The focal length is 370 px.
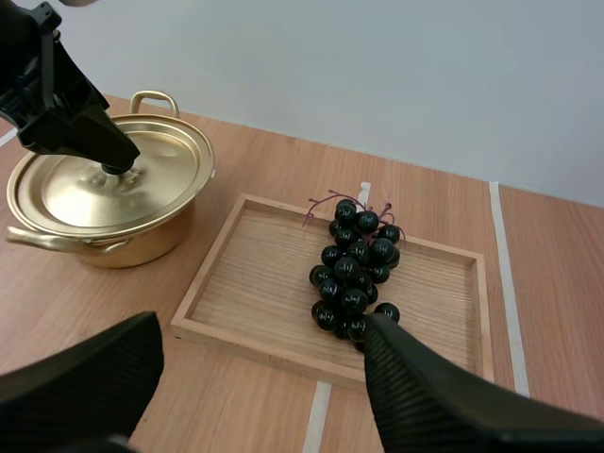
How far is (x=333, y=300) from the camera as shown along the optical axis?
290mm

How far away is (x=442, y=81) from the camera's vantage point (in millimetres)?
397

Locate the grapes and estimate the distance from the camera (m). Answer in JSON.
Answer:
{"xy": [355, 270], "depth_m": 0.293}

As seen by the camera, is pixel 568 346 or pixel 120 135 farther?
pixel 568 346

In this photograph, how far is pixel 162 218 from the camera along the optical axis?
0.294 metres

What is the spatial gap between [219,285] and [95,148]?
0.497 ft

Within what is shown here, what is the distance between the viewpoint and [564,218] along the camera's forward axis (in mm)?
444

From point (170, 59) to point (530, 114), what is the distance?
434mm

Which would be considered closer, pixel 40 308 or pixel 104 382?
pixel 104 382

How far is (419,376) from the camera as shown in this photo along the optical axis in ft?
0.247

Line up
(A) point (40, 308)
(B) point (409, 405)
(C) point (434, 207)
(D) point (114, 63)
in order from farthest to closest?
(D) point (114, 63), (C) point (434, 207), (A) point (40, 308), (B) point (409, 405)

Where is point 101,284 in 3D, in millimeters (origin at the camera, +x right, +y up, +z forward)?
(-187, -50, 335)

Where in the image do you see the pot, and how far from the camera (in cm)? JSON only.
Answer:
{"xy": [124, 237], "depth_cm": 28.9}

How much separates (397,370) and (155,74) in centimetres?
51.4

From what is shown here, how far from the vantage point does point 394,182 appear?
18.11 inches

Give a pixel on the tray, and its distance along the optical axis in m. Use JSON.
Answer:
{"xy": [256, 284], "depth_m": 0.340}

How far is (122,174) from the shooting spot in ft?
1.048

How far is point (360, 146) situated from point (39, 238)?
1.211 feet

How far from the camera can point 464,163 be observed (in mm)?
466

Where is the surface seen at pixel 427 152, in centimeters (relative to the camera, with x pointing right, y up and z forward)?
(15.8, 10.0, 46.8)
